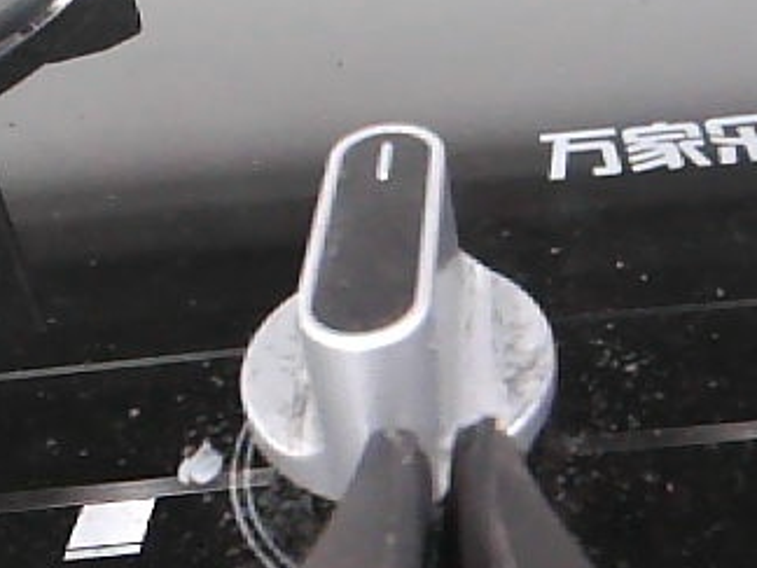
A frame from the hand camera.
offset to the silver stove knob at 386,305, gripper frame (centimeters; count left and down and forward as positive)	(+0.5, -1.4, +1.8)
